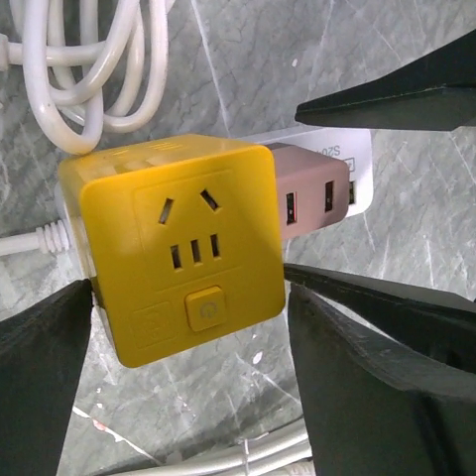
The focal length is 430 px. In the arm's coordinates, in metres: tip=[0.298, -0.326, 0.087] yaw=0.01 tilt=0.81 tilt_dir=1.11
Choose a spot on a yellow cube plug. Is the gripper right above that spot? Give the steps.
Yellow cube plug: at (175, 239)
Going straight down, the gripper lands at: (189, 290)
Gap right in the image: about -0.013 m
Gap up in the image: about 0.022 m
Image right, in the arm's axes = (cos(yaw), sin(yaw)) = (cos(0.01), sin(0.01)) = (1.000, 0.010)
Image up, in the arm's axes = (-sin(yaw), cos(yaw)) = (-0.010, 1.000)
Move = gap right * image right + gap up * image up = -0.013 * (1.000, 0.010) + 0.022 * (-0.010, 1.000) = (-0.013, 0.022) m
Target = tip + move = (0.298, -0.326) + (-0.013, 0.022) = (0.285, -0.304) m
Distance to move = sqrt((-0.013)^2 + 0.022^2) = 0.026 m
Lined up (within 0.02 m)? 0.026 >= 0.02, so no
